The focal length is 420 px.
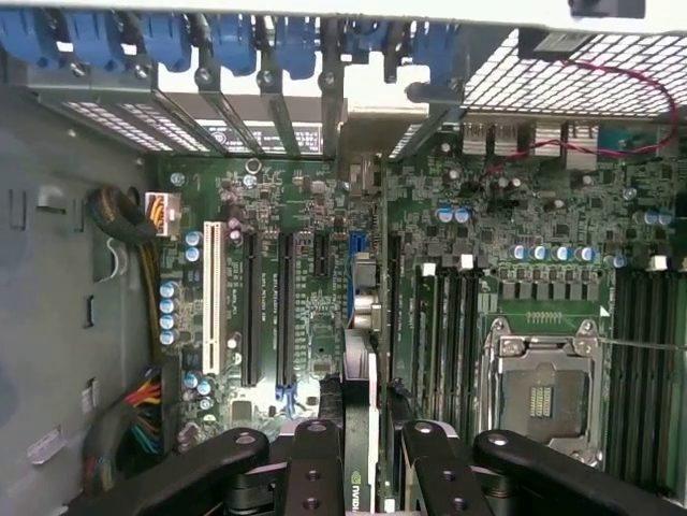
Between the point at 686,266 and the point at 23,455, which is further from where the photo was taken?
the point at 686,266

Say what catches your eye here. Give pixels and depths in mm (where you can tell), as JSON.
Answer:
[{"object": "gpu", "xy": [365, 313]}, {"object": "green motherboard", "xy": [302, 216], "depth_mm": 247}]

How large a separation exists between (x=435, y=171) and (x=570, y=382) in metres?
0.152

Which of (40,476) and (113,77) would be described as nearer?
(113,77)

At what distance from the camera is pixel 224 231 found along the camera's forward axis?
24.2 cm

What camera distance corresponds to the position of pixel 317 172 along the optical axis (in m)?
0.247

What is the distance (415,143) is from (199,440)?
0.208 meters

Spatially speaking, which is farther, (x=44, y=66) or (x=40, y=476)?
(x=40, y=476)

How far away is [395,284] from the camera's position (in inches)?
9.75

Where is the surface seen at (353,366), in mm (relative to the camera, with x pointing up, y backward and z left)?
(-35, -144, -4)

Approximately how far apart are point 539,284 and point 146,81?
224mm

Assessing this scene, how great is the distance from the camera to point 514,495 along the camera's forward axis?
9.5 cm

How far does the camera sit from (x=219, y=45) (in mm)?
124

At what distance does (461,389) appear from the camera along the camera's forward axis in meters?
0.255

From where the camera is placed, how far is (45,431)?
0.160 meters

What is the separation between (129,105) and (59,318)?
8.9 cm

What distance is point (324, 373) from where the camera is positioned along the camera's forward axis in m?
0.252

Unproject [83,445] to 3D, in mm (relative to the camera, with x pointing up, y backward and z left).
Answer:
(-80, -183, 114)
